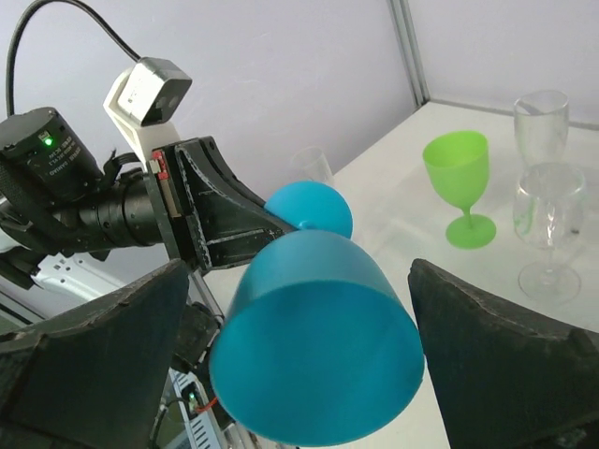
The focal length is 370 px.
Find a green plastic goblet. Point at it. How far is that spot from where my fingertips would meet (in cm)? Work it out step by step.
Where the fingertips would meet: pixel (297, 265), depth ≈ 14.9 cm
Green plastic goblet: pixel (454, 156), depth ≈ 52.8 cm
Ahead = object depth − fingertip depth = 52.8 − 14.9 = 37.9 cm
Right of the fingertips ≈ 22.2 cm
Down from the fingertips ≈ -11.5 cm
Distance = √(ahead² + right² + down²) = √(37.9² + 22.2² + (-11.5)²) = 45.4 cm
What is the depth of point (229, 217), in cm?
28.1
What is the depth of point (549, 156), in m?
0.43
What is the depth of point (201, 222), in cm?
27.5
